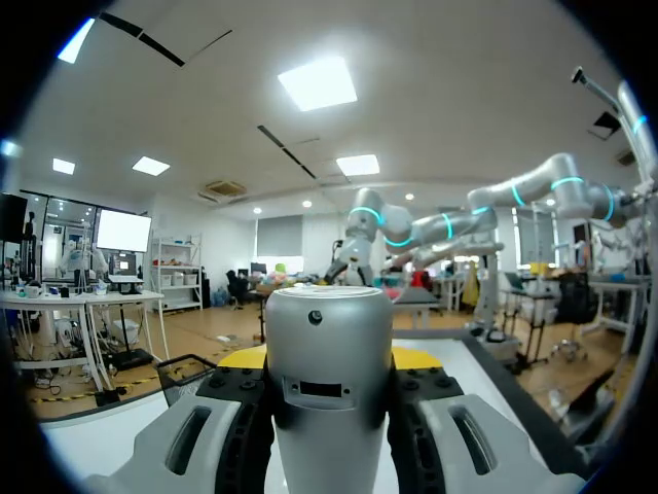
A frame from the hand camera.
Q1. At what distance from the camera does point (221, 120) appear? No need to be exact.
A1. The camera is 1.9 m from point (221, 120).

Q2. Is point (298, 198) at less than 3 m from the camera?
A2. No

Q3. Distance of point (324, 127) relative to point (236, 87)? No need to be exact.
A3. Straight line: 1.2 m.

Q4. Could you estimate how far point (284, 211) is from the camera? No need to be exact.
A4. The camera is 5.4 m from point (284, 211).

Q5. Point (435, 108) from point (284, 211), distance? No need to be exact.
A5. It comes to 4.4 m.

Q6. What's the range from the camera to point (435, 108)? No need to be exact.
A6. Approximately 1.8 m.

